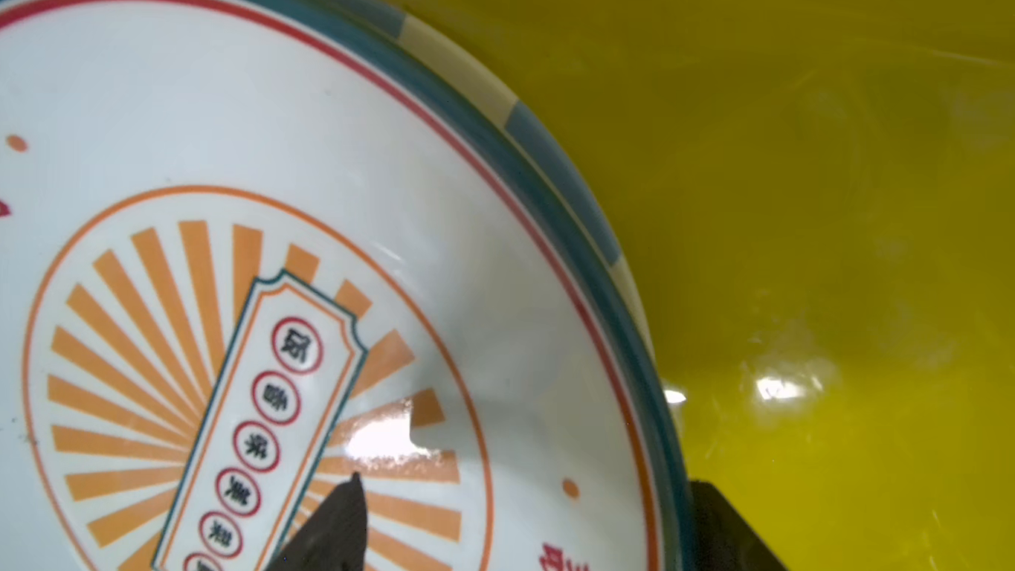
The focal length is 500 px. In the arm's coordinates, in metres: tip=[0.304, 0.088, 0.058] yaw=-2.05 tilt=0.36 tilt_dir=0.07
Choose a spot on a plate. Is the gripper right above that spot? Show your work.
Plate: at (208, 271)
Spot straight below the gripper: (515, 501)
Error right in the image ~ -0.067 m
Error up in the image ~ 0.038 m
Image right, in the arm's axes = (cos(yaw), sin(yaw)) = (cos(-2.05), sin(-2.05)) = (-0.461, -0.887)
Image up, in the arm's axes = (-sin(yaw), cos(yaw)) = (0.887, -0.461)
Move = error right * image right + error up * image up = -0.067 * (-0.461, -0.887) + 0.038 * (0.887, -0.461) = (0.065, 0.042) m
New position = tip + move = (0.304, 0.088) + (0.065, 0.042) = (0.369, 0.130) m
Length of the move = sqrt(0.065**2 + 0.042**2) = 0.077 m
Lined up (within 0.02 m)? 0.077 >= 0.02, so no
